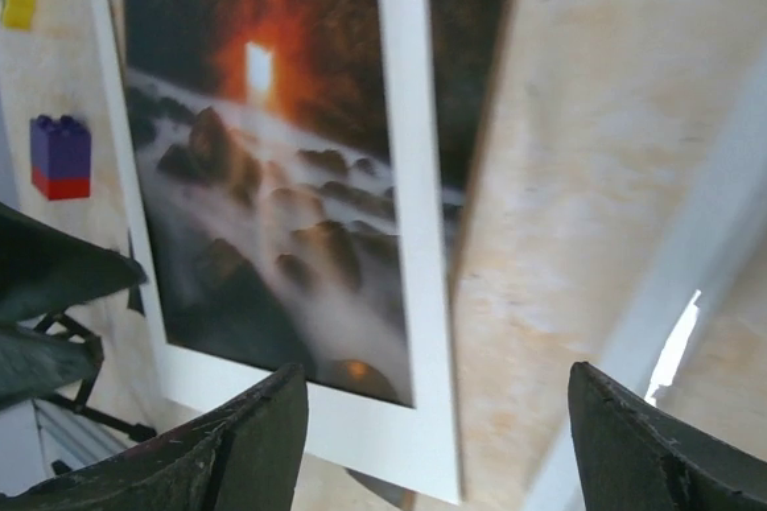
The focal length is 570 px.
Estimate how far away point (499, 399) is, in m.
0.273
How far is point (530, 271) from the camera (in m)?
0.246
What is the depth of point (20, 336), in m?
0.203
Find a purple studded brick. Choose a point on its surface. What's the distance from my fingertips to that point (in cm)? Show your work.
Where the fingertips would meet: pixel (438, 373), depth: about 14.9 cm
Purple studded brick: pixel (58, 135), depth: about 43.8 cm
Ahead = object depth - fingertip depth = 43.8 - 14.9 = 28.9 cm
Right of the fingertips: about -30.3 cm
Down from the fingertips: about -14.4 cm
Straight-line distance = sqrt(ahead^2 + right^2 + down^2) = sqrt(28.9^2 + (-30.3)^2 + (-14.4)^2) = 44.3 cm
